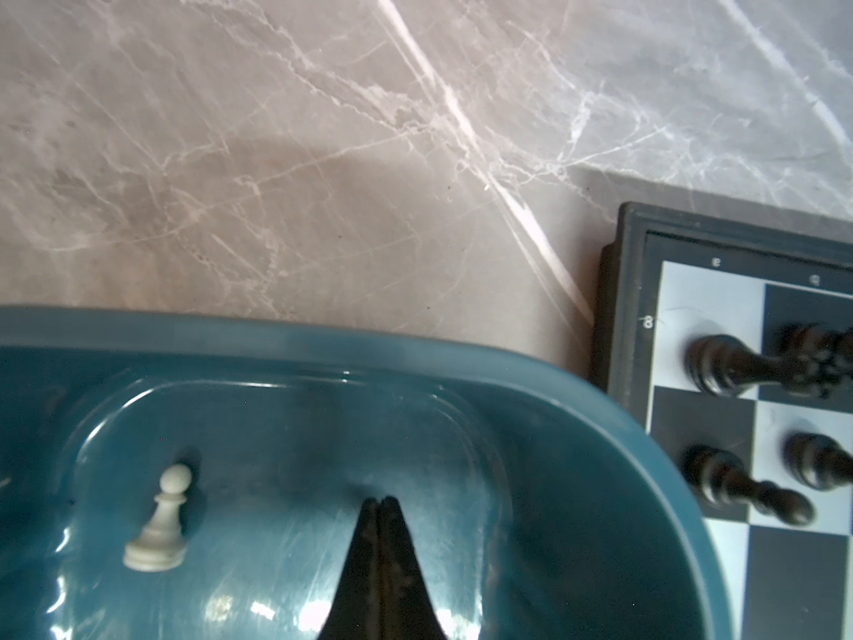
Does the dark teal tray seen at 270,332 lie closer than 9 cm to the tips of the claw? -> yes
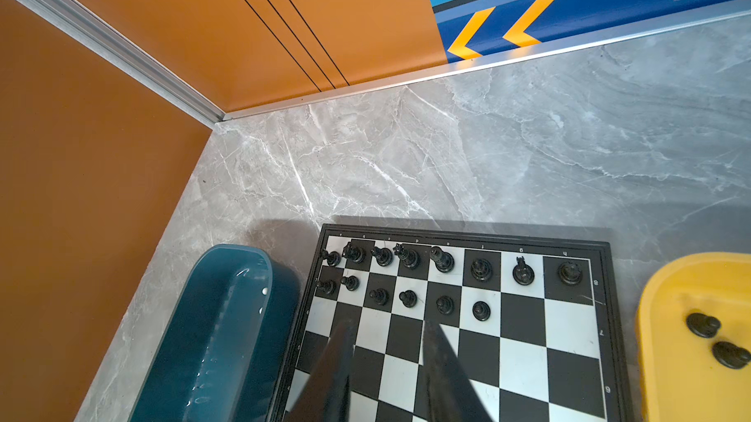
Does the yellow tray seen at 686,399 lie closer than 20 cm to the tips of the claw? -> no
